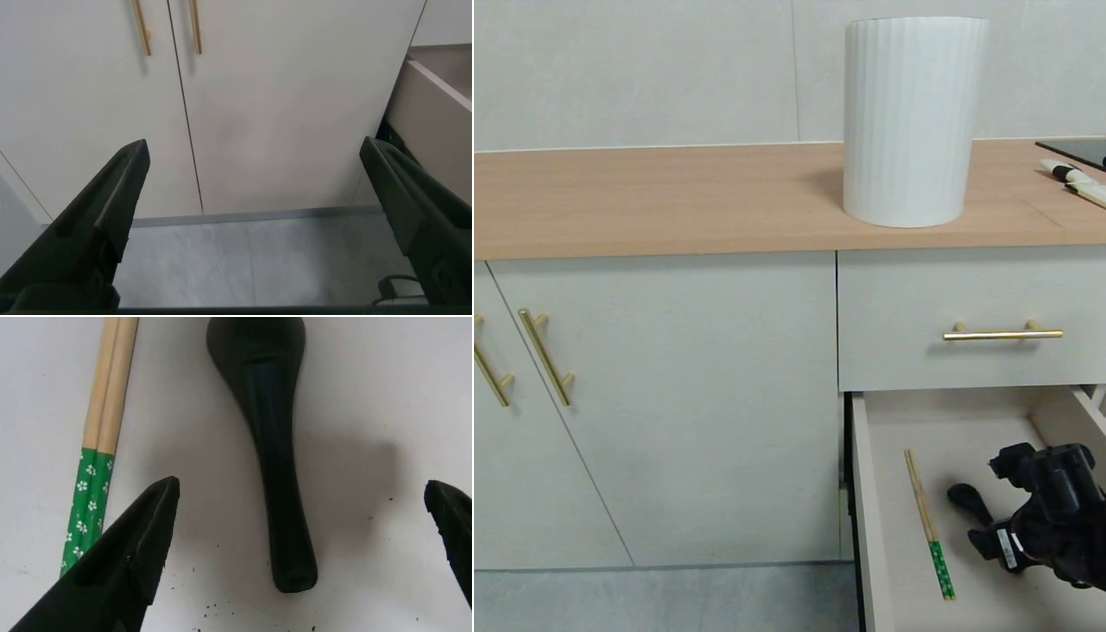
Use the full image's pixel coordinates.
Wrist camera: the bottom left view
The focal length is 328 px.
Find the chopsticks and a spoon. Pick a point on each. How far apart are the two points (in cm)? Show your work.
Chopsticks: at (102, 417), depth ≈ 16.1 cm
Spoon: at (273, 447), depth ≈ 15.9 cm
Difference across the image ≈ 8.6 cm
Depth difference = 16.1 − 15.9 = 0.2 cm
Straight-line distance = √(difference across the image² + depth difference²) = √(8.6² + 0.2²) = 8.6 cm
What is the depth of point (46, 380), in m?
0.16
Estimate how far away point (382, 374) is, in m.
0.17
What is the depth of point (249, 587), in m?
0.17
